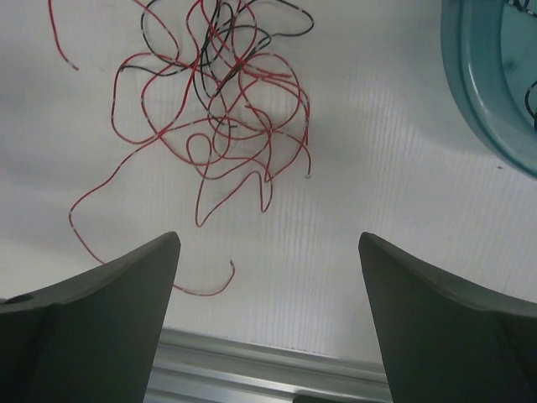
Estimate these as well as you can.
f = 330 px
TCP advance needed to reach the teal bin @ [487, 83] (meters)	0.045
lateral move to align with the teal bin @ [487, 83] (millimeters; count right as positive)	93
